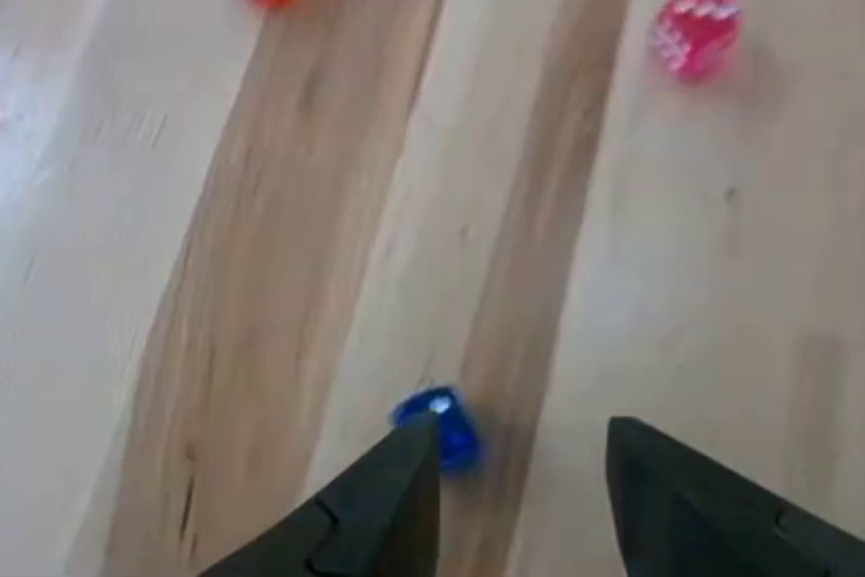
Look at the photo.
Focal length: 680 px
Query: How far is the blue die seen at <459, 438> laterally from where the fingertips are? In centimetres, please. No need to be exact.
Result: 1 cm to the left, roughly.
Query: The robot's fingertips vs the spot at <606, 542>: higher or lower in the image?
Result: In the image, the robot's fingertips appear higher than the spot at <606, 542>.
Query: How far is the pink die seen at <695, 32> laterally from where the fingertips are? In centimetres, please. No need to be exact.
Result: 4 cm to the right, roughly.
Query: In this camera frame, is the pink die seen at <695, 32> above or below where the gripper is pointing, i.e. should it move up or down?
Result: Up, in the camera frame.
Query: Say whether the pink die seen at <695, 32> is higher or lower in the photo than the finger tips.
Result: The pink die seen at <695, 32> is higher in the photo.
